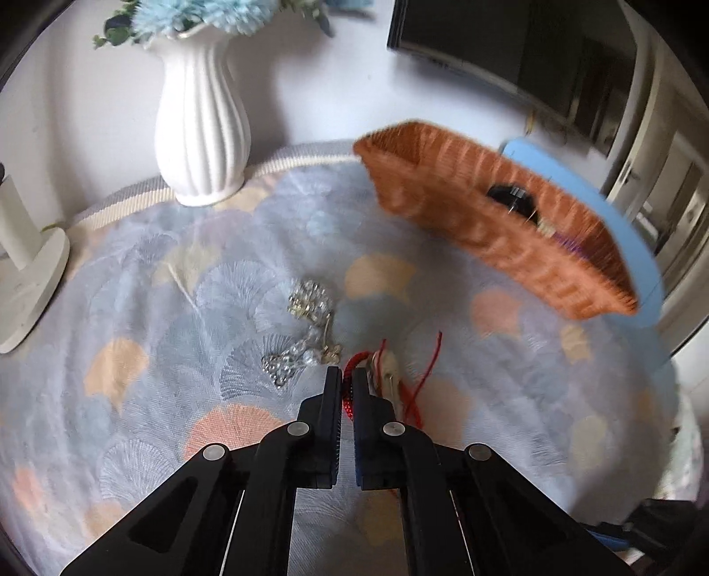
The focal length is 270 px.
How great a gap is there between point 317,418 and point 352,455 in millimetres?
50

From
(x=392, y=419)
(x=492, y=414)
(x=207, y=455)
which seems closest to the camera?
(x=207, y=455)

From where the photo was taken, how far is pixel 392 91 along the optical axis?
0.30 metres

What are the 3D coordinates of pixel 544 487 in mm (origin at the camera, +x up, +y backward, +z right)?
(-115, -107, 123)

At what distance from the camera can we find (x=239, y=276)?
0.18 metres

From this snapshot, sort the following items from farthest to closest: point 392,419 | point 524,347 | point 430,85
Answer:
point 430,85 → point 524,347 → point 392,419

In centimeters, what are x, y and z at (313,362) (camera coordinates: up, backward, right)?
(-3.3, -14.8, -1.9)

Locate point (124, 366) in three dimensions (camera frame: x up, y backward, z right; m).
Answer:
(-0.040, -0.124, -0.139)

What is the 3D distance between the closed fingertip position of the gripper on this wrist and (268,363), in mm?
46

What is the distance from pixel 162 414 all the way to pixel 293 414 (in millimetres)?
75

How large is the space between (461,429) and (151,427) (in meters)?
0.17

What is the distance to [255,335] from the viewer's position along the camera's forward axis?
154 mm

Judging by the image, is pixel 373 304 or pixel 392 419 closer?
pixel 392 419

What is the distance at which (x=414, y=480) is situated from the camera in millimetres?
57

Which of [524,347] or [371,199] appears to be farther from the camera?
[371,199]

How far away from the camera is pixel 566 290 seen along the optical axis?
0.575 feet

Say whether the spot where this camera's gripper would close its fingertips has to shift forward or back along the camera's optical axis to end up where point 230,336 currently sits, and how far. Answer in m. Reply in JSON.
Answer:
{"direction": "forward", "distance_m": 0.020}

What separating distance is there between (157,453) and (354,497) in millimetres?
104

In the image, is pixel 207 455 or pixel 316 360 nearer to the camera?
pixel 207 455

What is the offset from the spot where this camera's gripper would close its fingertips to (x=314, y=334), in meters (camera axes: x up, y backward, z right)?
(0.016, -0.028, -0.020)

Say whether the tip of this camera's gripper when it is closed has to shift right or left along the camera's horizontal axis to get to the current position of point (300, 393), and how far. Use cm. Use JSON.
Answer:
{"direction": "left", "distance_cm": 2.5}

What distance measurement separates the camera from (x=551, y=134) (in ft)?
1.57

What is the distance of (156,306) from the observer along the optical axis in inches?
6.04

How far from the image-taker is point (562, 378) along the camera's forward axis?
15.7cm

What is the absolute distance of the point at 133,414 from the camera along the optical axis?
11.0 centimetres

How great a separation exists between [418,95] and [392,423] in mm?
434

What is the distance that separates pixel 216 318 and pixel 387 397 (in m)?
0.11
